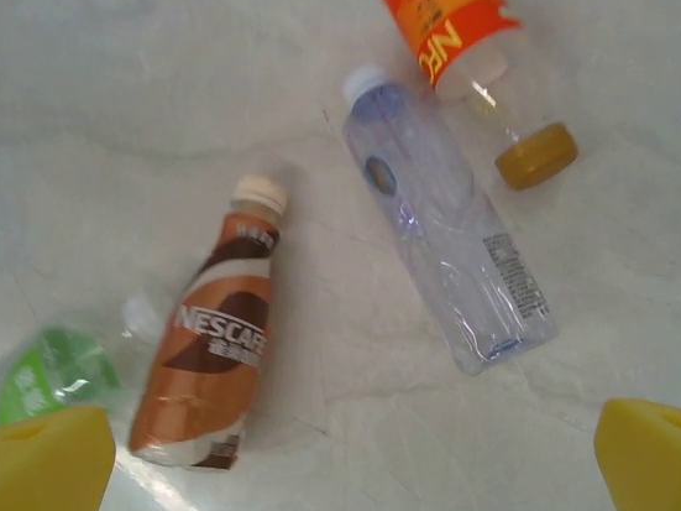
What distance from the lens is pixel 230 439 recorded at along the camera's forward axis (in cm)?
24.6

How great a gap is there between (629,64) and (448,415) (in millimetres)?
231

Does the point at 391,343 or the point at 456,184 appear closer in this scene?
the point at 456,184

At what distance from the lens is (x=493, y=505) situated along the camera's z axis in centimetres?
24.8

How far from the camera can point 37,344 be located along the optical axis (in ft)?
0.89

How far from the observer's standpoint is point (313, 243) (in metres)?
0.31

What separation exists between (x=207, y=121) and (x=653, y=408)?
32.9cm

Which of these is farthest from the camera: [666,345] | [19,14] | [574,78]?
[19,14]

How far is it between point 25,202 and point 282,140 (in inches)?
8.34

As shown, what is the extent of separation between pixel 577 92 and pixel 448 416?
0.673 ft

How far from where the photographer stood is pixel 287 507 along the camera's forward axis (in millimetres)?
272

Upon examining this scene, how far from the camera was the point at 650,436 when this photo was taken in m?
0.08

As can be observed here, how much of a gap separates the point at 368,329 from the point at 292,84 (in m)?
0.18

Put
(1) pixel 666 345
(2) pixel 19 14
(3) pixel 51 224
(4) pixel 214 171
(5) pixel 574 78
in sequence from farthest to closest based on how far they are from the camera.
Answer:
(2) pixel 19 14 → (3) pixel 51 224 → (4) pixel 214 171 → (5) pixel 574 78 → (1) pixel 666 345

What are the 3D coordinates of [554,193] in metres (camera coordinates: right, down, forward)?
(0.123, -0.036, 0.277)

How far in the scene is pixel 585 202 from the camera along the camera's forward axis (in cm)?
27.2

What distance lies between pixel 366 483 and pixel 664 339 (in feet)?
0.57

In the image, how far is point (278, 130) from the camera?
0.33 m

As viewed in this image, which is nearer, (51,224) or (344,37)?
(344,37)

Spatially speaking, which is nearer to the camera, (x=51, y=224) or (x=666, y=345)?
(x=666, y=345)

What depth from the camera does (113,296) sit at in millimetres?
333

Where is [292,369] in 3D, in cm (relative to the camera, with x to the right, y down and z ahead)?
(-2.9, 6.8, 29.1)

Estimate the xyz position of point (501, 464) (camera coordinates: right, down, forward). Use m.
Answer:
(0.083, 0.108, 0.252)
